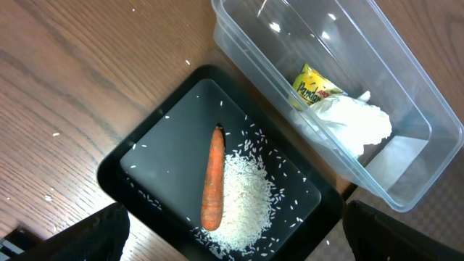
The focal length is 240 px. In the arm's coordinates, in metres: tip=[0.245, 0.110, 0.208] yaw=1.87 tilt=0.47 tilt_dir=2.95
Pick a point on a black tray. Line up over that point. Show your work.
Black tray: pixel (152, 171)
Going straight down, the gripper lands at: (194, 148)
Gap right in the picture ≈ -0.052 m
Gap up in the picture ≈ -0.028 m
Picture right, in the arm's axes = (cos(yaw), sin(yaw)) = (cos(1.87), sin(1.87)) = (-0.295, 0.956)
Picture up, in the arm's axes = (-sin(yaw), cos(yaw)) = (-0.956, -0.295)
Move = gap right × picture right + gap up × picture up = -0.052 × (-0.295, 0.956) + (-0.028) × (-0.956, -0.295) = (0.042, -0.041) m
Goal = tip + move = (0.245, 0.110) + (0.042, -0.041) = (0.287, 0.069) m
Length of the move = √(0.042² + (-0.041)²) = 0.059 m
Lined up to begin with (within 0.02 m)? 0.059 ≥ 0.02, so no
